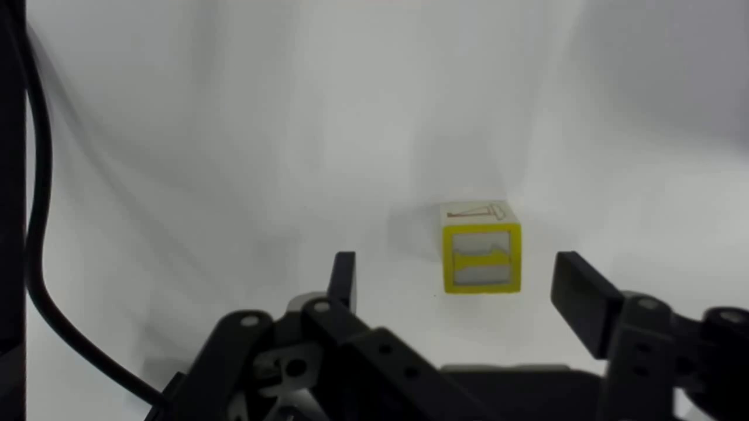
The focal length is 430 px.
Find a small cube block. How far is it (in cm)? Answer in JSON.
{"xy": [482, 246], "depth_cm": 16.7}
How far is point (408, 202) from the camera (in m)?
0.194
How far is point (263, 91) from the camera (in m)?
0.186
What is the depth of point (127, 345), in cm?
23.5
